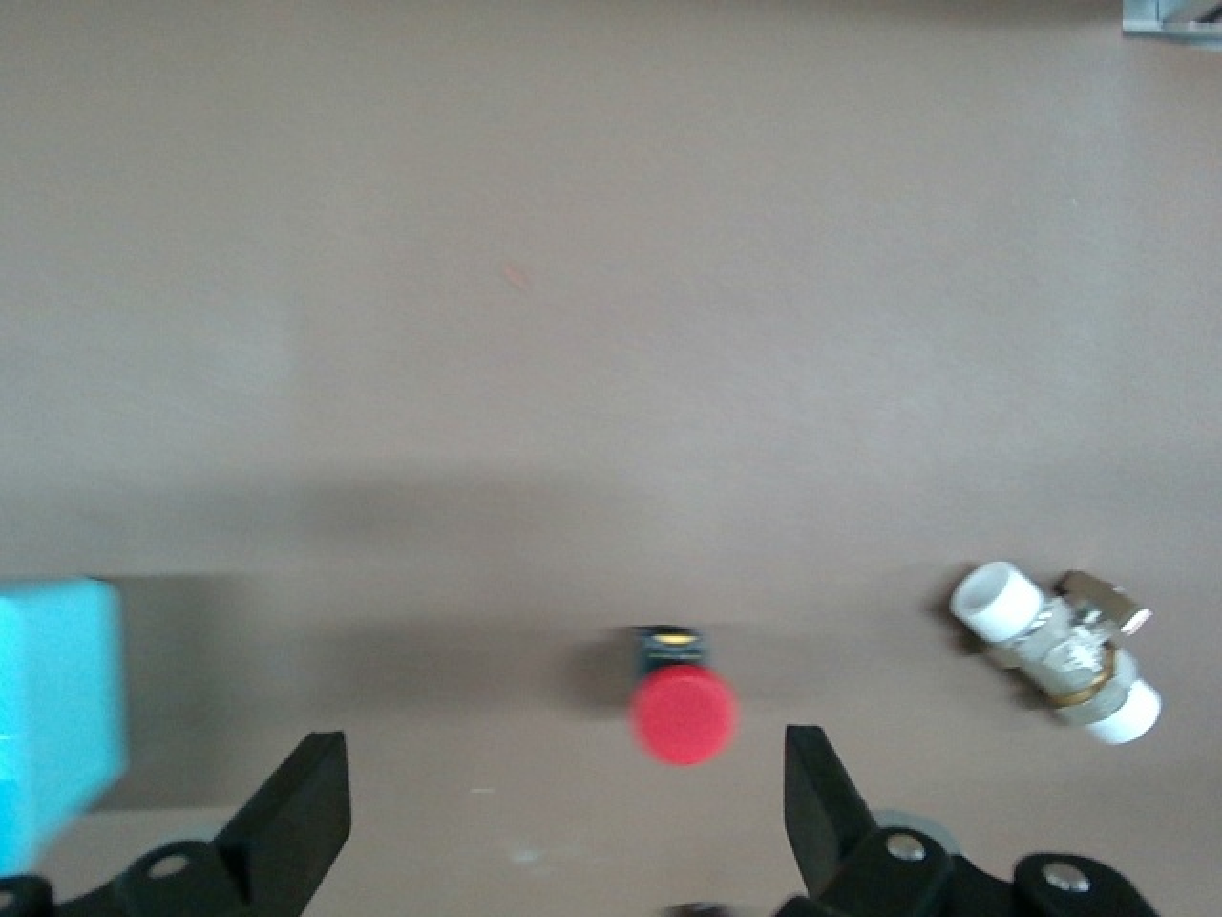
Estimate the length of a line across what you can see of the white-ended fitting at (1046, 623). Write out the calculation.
Real size: about 10.9 cm
Edge pixels: (970, 571), (1162, 703)
Size in pixels = sqrt((1162 - 970)^2 + (703 - 571)^2) = 233 px
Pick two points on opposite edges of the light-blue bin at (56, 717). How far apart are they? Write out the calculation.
Real size: about 10.3 cm
Edge pixels: (63, 581), (63, 830)
Size in pixels = 830 - 581 = 249 px
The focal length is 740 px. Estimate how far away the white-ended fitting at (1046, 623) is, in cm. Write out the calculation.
Depth = focal length * real size / size in pixels = 740 * 10.9 / 233 = 34.6 cm
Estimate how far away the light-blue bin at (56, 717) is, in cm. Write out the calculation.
Depth = focal length * real size / size in pixels = 740 * 10.3 / 249 = 30.6 cm
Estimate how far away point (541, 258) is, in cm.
35.6
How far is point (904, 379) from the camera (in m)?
0.367
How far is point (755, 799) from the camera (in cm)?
37.3
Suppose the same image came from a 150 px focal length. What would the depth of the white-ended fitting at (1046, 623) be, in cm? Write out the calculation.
Depth = focal length * real size / size in pixels = 150 * 10.9 / 233 = 7.0 cm
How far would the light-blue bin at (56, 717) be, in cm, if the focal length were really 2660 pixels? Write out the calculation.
Depth = focal length * real size / size in pixels = 2660 * 10.3 / 249 = 110.0 cm
